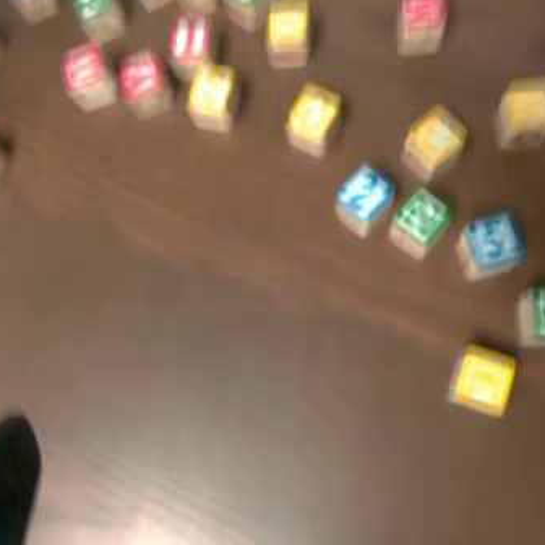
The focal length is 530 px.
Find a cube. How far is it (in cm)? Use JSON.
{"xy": [425, 213], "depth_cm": 36.2}
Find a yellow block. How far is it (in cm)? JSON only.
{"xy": [482, 381], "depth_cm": 33.0}
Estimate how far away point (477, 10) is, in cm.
43.4
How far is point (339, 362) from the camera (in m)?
0.373
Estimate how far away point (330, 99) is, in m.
0.414
